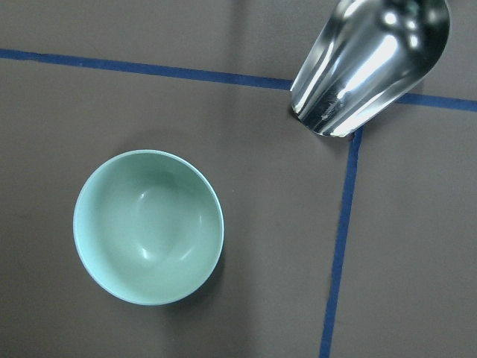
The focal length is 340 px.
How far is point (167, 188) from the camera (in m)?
0.355
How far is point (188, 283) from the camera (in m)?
0.326
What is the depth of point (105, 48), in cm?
36.0
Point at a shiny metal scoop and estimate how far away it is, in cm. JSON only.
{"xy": [376, 48], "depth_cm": 30.8}
